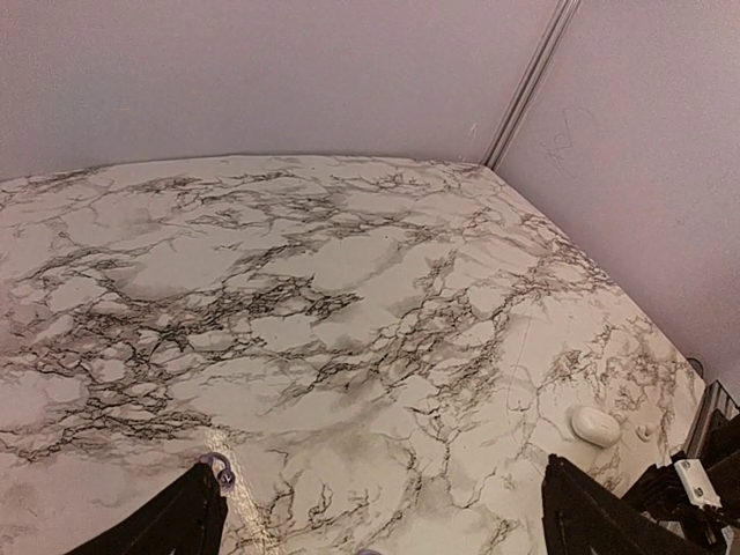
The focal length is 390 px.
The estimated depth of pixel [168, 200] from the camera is 426 millimetres.
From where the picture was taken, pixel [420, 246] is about 526 millimetres away.
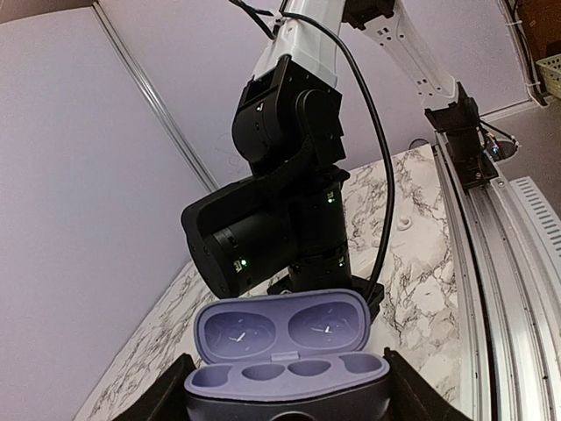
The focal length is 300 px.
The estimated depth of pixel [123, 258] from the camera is 692 millimetres.
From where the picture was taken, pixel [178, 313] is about 611 millimetres away.
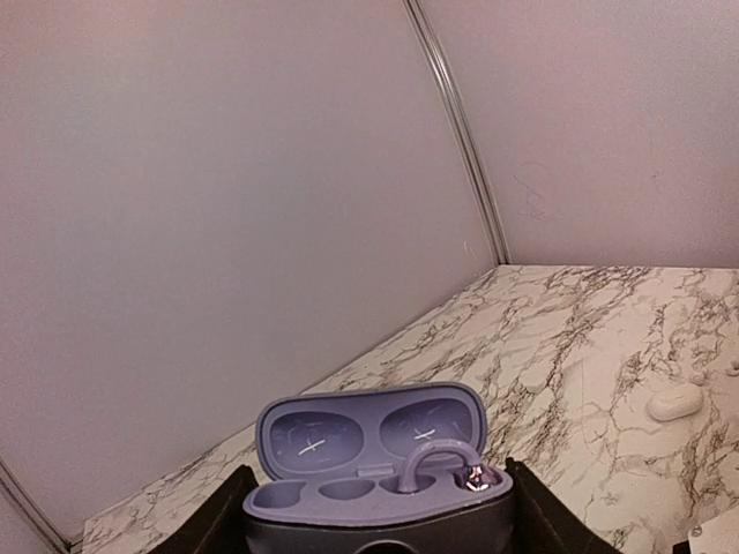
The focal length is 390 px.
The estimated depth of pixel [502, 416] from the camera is 459 millimetres.
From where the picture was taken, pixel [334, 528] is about 67 millimetres away.
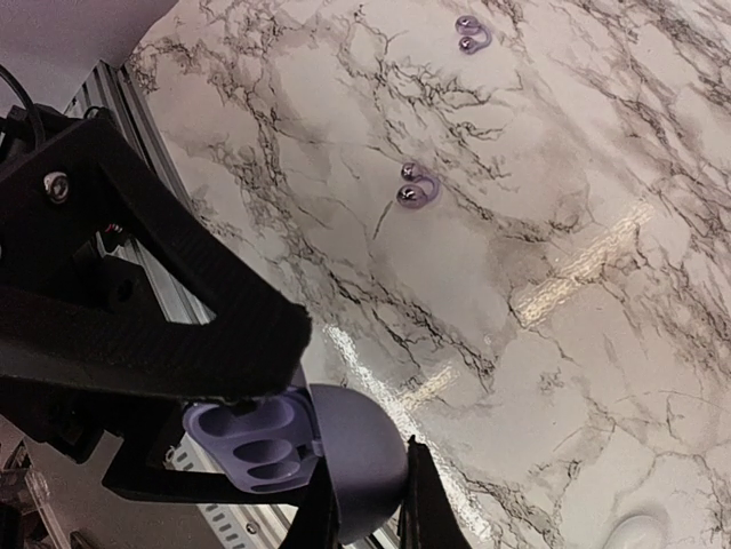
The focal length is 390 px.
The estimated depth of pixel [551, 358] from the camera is 214 millimetres.
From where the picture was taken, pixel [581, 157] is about 216 millimetres away.
